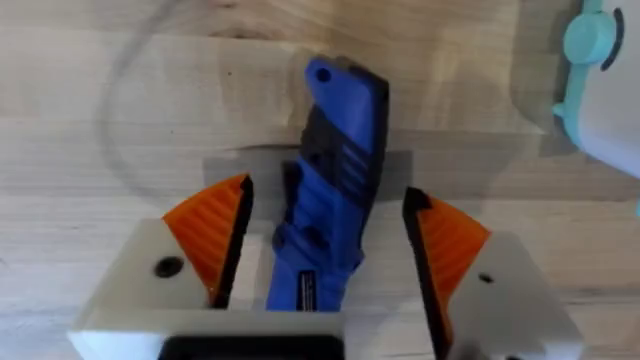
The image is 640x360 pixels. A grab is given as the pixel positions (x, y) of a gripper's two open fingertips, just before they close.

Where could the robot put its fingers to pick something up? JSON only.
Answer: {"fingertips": [[266, 176], [384, 191]]}

